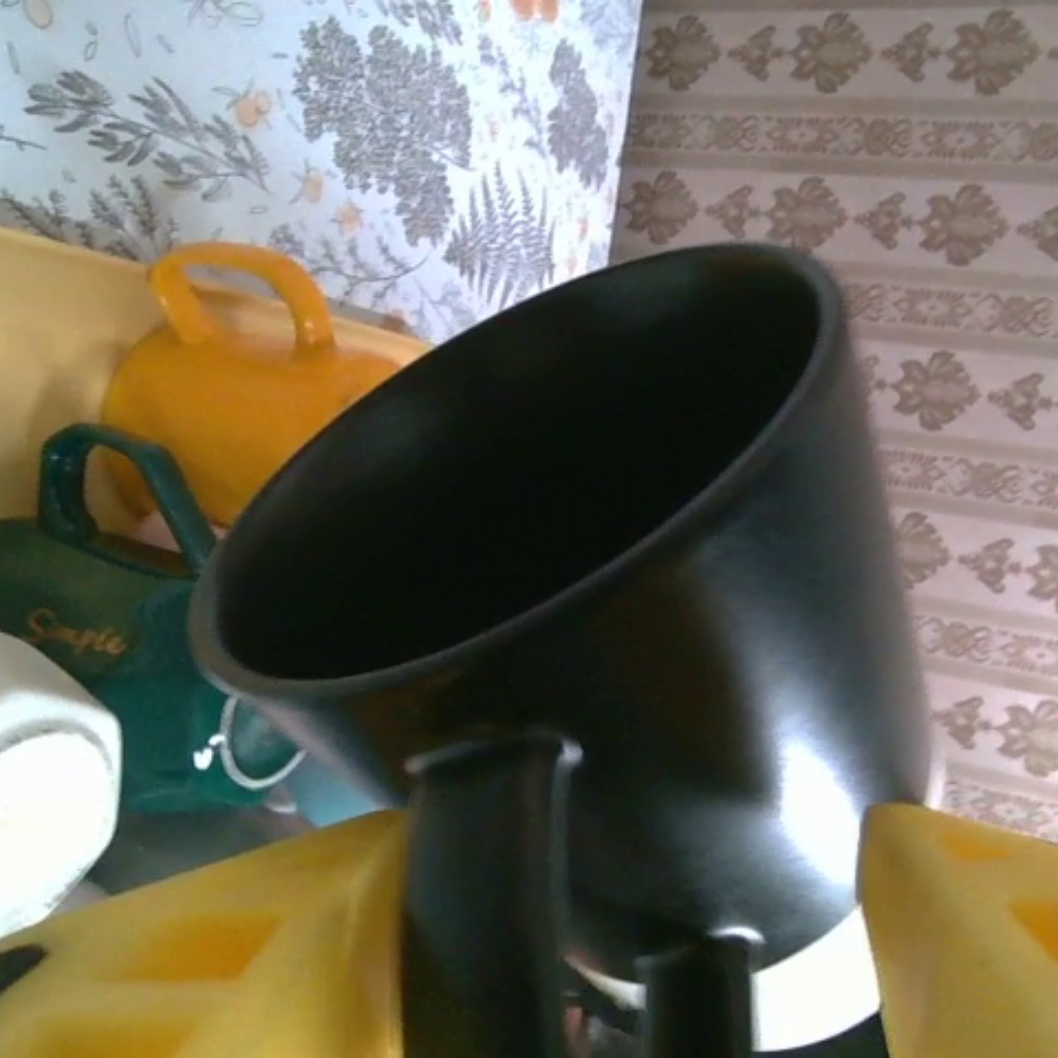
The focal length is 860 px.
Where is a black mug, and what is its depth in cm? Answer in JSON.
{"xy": [600, 527], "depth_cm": 15.8}
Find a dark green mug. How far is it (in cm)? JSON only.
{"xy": [95, 596], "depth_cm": 25.1}
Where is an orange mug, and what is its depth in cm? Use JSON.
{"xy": [228, 397], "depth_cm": 29.8}
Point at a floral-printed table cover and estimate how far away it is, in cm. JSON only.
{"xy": [424, 148], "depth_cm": 47.5}
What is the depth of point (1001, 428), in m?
0.725
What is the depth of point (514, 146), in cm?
57.1
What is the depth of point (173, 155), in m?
0.325
